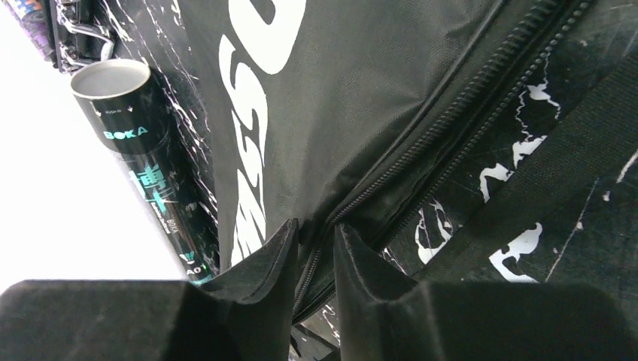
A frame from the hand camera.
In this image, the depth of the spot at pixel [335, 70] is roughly 13 centimeters.
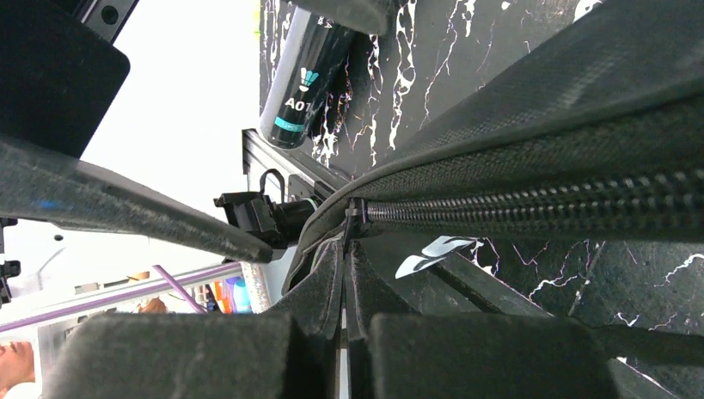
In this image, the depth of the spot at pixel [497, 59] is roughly 27 centimeters.
